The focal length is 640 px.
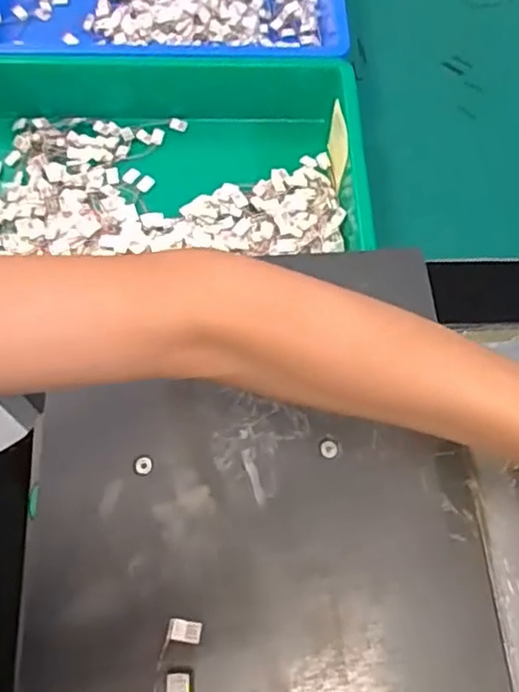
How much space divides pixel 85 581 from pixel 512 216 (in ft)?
2.432

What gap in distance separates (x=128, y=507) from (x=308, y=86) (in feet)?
1.499

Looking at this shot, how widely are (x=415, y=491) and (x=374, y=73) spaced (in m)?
0.553

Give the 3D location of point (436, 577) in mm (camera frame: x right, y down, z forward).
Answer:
(115, 149, 423)

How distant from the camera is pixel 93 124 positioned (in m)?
0.683

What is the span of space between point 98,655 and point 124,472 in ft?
0.366

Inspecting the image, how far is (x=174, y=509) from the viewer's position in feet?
1.449

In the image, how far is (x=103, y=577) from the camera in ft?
1.394

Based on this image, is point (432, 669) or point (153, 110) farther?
point (153, 110)

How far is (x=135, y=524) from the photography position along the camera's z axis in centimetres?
43.7

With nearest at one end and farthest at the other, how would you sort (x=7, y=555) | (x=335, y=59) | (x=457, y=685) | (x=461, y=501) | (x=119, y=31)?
(x=457, y=685), (x=461, y=501), (x=7, y=555), (x=335, y=59), (x=119, y=31)

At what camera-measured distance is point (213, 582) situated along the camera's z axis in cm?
42.5

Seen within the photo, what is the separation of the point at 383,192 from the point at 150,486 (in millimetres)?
571

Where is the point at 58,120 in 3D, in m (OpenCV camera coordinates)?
(-0.217, -0.245, 0.683)

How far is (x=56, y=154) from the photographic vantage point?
2.179 ft

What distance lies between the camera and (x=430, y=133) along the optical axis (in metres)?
0.799

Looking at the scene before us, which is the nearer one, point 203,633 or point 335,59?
point 203,633

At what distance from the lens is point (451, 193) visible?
0.868m

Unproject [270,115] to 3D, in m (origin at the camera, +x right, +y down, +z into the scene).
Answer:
(0.012, -0.254, 0.692)

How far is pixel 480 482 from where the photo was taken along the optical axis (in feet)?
1.468

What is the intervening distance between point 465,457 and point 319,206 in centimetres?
29.0

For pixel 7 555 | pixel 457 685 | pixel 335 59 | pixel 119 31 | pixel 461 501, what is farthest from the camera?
pixel 119 31

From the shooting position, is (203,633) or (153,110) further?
(153,110)
